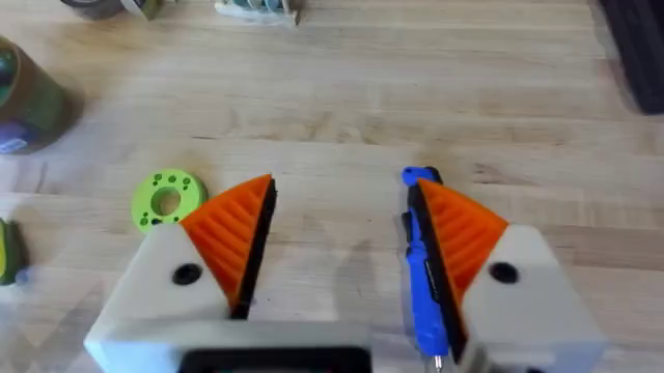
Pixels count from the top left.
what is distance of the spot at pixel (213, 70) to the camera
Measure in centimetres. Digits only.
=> 54.7
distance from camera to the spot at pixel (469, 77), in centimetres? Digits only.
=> 51.2
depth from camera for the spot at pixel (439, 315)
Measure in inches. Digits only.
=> 15.0
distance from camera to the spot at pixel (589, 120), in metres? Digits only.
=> 0.479
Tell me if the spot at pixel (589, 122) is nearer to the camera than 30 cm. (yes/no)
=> no
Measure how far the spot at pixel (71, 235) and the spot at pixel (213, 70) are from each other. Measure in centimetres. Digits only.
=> 28.6
